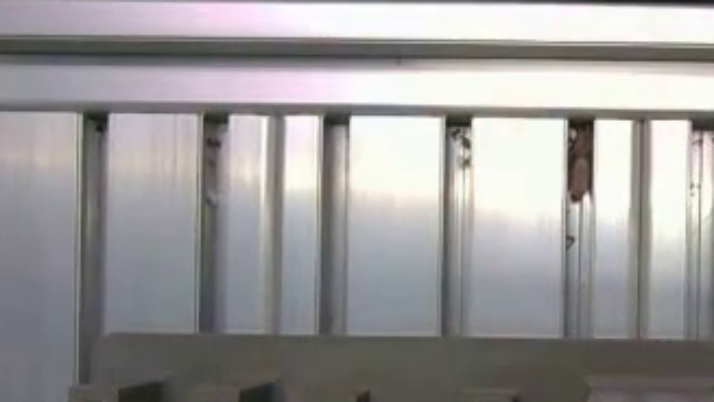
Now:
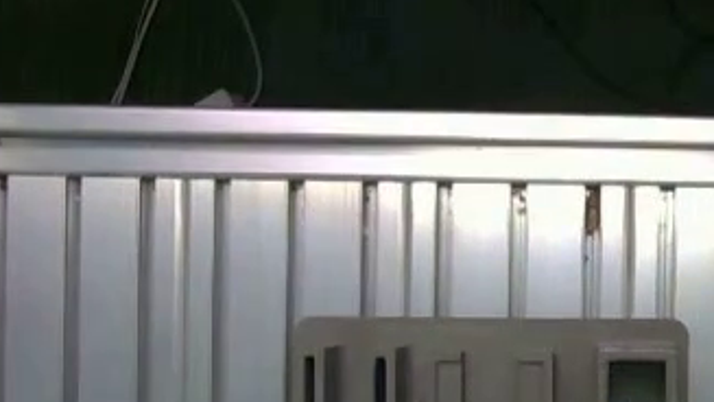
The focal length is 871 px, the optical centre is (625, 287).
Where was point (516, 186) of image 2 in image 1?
[455, 122]
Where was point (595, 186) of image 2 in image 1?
[584, 121]
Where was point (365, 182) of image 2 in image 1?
[208, 115]
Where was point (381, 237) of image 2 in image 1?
[232, 204]
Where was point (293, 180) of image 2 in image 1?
[91, 113]
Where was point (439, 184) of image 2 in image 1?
[329, 118]
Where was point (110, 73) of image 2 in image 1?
hidden
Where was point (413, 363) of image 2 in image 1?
out of view
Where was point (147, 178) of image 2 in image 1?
out of view
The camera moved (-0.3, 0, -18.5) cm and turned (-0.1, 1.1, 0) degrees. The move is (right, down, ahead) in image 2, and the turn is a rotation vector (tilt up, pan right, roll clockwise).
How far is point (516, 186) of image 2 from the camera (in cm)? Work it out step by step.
Same point in image 1: (455, 122)
Lens distortion: small
Corrected for the turn = (455, 122) rotated by (0.1, -1.1, 0) degrees = (438, 120)
Disparity in x = 438 − 516 = -78 px
Pixels from centre = 438 − 625 = -187 px
Depth = (focal length × move right − pixels from centre × move ahead) ÷ disparity = (871 × (-0.3) − (-187) × (-18.5)) ÷ (-78) = (-261.3 − 3459.5) ÷ (-78) = -3720.8 ÷ (-78) = 47.7 cm
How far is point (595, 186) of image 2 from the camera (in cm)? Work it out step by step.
Same point in image 1: (584, 121)
Lens distortion: small
Corrected for the turn = (584, 121) rotated by (0.1, -1.1, 0) degrees = (567, 119)
Disparity in y = 119 − 186 = -67 px
Pixels from centre = 119 − 287 = -168 px
Depth = (focal length × move down − pixels from centre × move ahead) ÷ disparity = (871 × 0 − (-168) × (-18.5)) ÷ (-67) = (0 − 3108) ÷ (-67) = -3108 ÷ (-67) = 46.4 cm
